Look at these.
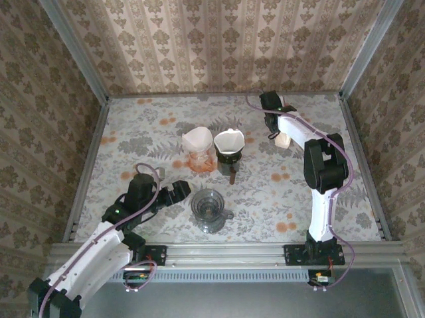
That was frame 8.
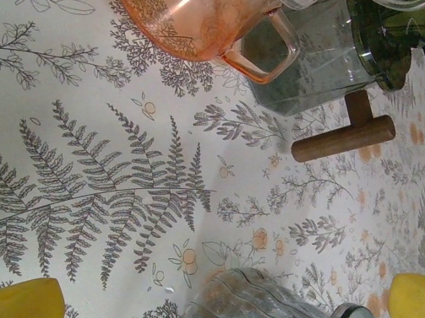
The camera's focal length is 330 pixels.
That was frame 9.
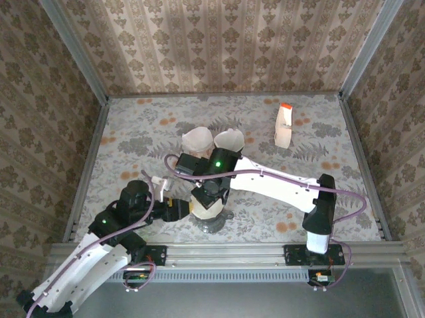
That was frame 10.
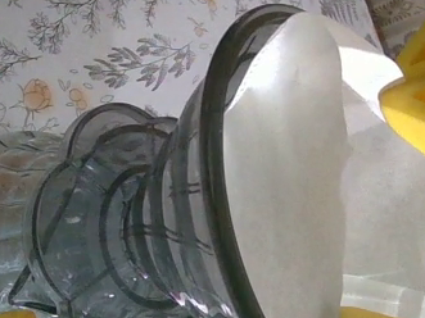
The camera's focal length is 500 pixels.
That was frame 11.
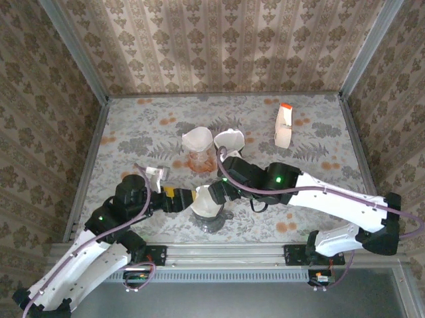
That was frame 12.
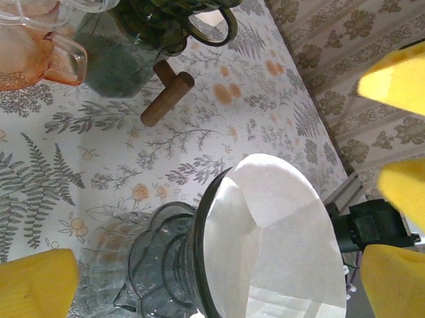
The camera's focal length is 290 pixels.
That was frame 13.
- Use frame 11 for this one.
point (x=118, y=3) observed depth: 33.0cm.
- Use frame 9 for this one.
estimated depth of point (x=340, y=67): 22.4cm.
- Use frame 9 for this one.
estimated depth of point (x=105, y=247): 17.9cm.
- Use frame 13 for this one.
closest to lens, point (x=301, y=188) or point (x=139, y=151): Point (x=301, y=188).
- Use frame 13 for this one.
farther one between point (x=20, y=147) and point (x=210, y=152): Point (x=210, y=152).
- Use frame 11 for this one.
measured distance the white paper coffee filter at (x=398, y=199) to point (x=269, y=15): 6.5cm.
